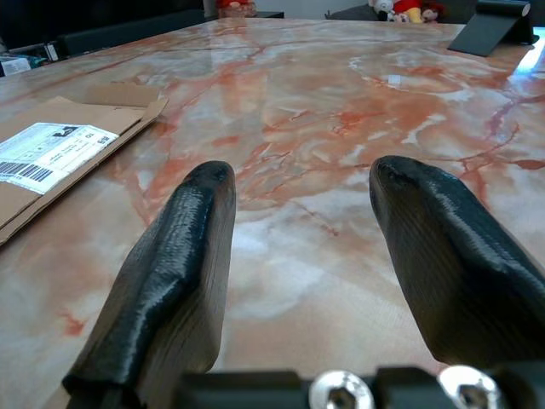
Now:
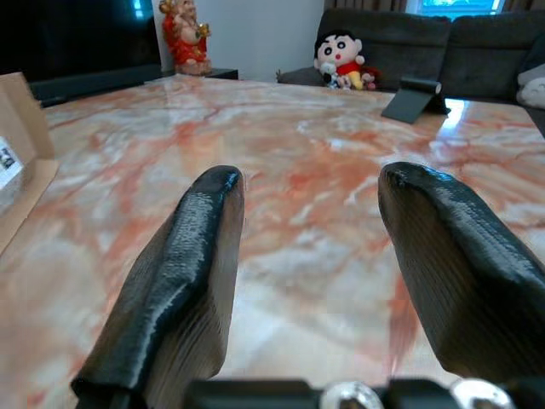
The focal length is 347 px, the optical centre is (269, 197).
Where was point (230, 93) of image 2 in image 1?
[275, 31]
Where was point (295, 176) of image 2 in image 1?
[346, 115]
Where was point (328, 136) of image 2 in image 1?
[384, 72]
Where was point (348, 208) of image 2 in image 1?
[407, 148]
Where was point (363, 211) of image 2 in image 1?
[425, 152]
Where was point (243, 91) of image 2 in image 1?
[290, 29]
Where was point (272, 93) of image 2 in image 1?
[322, 30]
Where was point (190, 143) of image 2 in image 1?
[232, 82]
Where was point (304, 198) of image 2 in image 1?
[356, 137]
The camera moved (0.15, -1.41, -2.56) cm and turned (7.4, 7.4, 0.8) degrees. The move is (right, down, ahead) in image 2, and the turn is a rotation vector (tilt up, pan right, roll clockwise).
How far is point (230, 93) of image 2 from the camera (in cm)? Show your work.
Same point in image 1: (275, 31)
Lens distortion: small
Corrected for the turn = (275, 31) rotated by (-7.4, -7.4, -0.8) degrees = (229, 83)
Shift in y = 83 - 93 = -10 px
Pixels from centre = 83 - 197 = -114 px
Depth = (focal length * move down - pixels from centre * move ahead) / shift = (347 * (-1.41) - (-114) * (-2.56)) / (-10) = (-489.27 - 291.84) / (-10) = -781.11 / (-10) = 78.1 cm
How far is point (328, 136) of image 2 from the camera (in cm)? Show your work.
Same point in image 1: (384, 72)
Lens distortion: small
Corrected for the turn = (384, 72) rotated by (-7.4, -7.4, -0.8) degrees = (331, 123)
Shift in y = 123 - 136 = -13 px
Pixels from centre = 123 - 197 = -74 px
Depth = (focal length * move down - pixels from centre * move ahead) / shift = (347 * (-1.41) - (-74) * (-2.56)) / (-13) = (-489.27 - 189.44) / (-13) = -678.71 / (-13) = 52.2 cm
